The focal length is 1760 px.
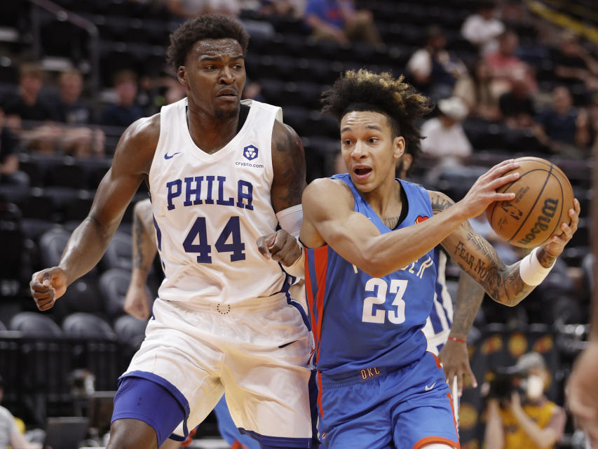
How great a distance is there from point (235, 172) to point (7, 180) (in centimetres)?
1042

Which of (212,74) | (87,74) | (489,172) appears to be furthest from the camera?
(87,74)

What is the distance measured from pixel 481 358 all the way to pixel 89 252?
25.0ft

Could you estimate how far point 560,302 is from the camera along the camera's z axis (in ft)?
59.8

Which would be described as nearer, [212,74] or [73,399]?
[212,74]

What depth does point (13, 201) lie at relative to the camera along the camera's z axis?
17160 millimetres

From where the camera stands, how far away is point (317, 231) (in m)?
7.22

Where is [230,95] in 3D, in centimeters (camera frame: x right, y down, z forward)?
(-30, -57, 773)

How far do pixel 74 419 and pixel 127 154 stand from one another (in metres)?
3.65

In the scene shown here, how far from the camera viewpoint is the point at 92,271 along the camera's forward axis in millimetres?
17101

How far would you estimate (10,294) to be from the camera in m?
16.5

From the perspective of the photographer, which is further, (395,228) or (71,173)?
(71,173)

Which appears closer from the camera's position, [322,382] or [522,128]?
[322,382]

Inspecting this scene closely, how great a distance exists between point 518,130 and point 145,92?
21.0 ft

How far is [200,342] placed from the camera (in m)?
7.56

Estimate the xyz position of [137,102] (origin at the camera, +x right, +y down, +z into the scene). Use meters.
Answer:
(-1.96, -1.47, 21.32)

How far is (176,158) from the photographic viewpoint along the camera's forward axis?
778 cm

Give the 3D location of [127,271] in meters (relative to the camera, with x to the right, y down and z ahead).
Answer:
(-1.63, 0.44, 16.71)

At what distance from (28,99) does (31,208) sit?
101 inches

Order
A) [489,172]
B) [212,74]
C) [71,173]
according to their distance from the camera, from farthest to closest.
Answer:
[71,173]
[212,74]
[489,172]

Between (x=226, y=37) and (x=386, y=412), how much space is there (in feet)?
6.54

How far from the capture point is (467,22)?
31341mm

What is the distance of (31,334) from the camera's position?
14319 millimetres
